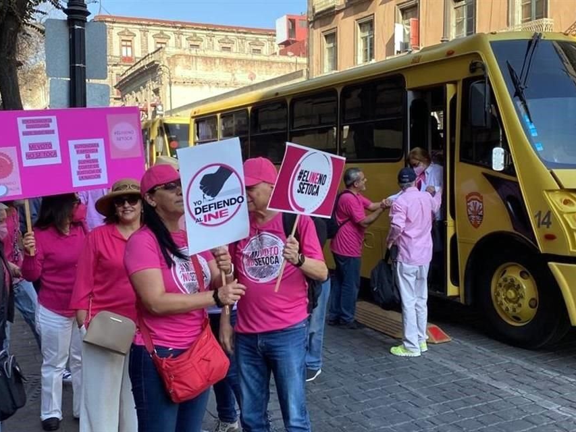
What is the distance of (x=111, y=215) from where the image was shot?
12.2ft

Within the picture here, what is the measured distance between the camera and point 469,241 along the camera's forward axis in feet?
21.5

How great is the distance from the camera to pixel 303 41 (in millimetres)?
56984

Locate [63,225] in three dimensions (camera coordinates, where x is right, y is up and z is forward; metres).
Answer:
(-1.59, -0.07, 4.49)

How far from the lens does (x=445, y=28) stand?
22.8 metres

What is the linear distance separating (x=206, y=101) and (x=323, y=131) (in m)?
34.5

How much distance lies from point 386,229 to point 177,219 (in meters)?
5.12

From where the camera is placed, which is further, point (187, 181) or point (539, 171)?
point (539, 171)

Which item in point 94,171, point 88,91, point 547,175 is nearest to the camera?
point 94,171

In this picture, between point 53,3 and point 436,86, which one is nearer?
point 436,86

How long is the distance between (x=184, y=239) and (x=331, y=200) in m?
0.88

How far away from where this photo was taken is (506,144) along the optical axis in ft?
19.9

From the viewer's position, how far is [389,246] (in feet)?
19.9

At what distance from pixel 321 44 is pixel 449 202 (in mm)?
27574

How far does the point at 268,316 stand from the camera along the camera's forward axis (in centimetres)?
329

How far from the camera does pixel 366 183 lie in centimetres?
822

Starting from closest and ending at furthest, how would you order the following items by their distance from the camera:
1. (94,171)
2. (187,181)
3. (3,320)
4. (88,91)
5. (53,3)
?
1. (187,181)
2. (3,320)
3. (94,171)
4. (88,91)
5. (53,3)

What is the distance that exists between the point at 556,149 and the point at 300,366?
375 cm

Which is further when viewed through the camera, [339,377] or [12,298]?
[339,377]

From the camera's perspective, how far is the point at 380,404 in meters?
4.86

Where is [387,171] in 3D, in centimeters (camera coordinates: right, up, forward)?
(124, 56, 784)

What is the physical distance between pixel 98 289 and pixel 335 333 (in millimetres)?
3759

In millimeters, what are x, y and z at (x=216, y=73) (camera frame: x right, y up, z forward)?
(-6183, 12285, 54774)
